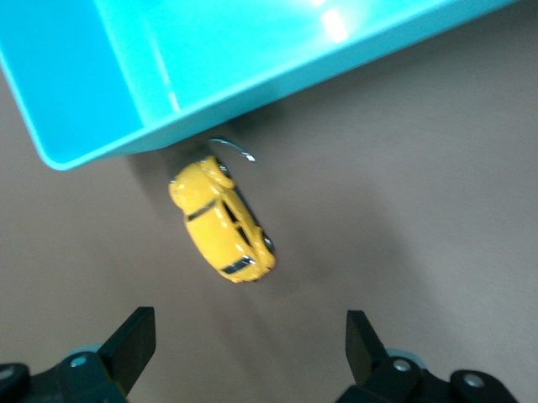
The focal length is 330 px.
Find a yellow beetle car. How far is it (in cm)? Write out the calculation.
Pixel: (223, 228)
Edge pixels: (187, 166), (255, 278)
Size in the image = √((255 − 187)² + (278 − 166)²) = 131 px
Physical size ≈ 10.5 cm
Distance from the camera = focal length × physical size ÷ size in the image = 330 × 10.5 ÷ 131 = 26.5 cm
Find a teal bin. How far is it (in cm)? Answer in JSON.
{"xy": [116, 77], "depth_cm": 26.4}
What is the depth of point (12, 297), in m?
0.34
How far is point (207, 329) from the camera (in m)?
0.30
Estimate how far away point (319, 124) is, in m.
0.26
